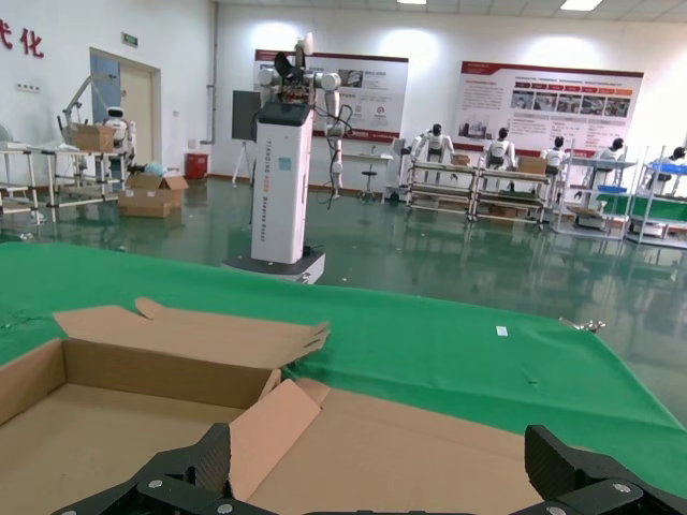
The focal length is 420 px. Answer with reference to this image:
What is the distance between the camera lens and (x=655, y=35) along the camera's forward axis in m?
5.636

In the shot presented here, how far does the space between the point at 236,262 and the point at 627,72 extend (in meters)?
6.161

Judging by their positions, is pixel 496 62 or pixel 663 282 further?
pixel 496 62

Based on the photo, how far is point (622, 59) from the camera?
18.925 feet

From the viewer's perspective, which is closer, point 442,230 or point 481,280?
point 481,280

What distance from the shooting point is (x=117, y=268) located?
0.823 m

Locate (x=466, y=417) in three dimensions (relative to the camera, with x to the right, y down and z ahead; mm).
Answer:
(134, 176, 467)

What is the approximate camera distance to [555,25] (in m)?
5.816

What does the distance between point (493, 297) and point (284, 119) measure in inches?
77.47

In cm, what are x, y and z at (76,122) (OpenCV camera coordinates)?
(-316.1, -161.3, 488.7)

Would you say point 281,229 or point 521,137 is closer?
point 281,229

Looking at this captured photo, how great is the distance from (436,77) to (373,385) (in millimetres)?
6534

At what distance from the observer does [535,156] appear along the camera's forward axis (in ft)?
20.123

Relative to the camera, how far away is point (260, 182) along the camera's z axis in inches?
99.25

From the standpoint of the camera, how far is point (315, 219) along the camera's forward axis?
5108mm

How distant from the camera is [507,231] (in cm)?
542.5

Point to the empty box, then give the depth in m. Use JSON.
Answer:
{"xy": [118, 414], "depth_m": 0.423}

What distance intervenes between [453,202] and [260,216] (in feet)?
13.695
